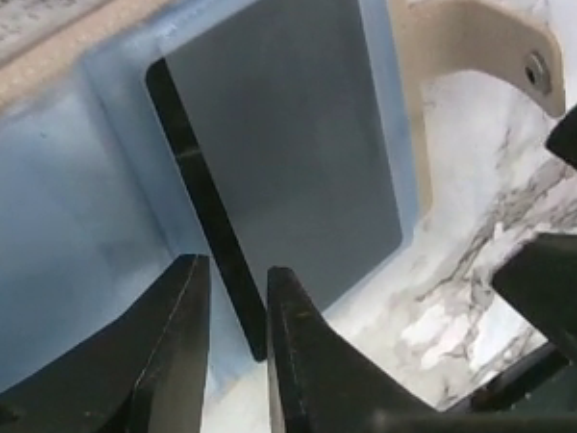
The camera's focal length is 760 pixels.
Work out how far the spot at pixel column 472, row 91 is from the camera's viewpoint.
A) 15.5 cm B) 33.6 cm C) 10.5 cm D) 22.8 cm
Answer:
D
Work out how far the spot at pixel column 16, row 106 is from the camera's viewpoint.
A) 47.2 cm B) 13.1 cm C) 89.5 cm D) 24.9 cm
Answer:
B
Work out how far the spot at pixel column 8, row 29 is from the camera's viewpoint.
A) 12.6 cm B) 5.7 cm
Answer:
A
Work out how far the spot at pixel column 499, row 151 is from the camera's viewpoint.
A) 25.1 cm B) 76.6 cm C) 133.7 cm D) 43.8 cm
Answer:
A
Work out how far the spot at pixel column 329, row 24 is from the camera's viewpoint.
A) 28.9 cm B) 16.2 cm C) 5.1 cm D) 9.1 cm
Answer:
B
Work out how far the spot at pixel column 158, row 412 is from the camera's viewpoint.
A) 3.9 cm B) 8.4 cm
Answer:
B
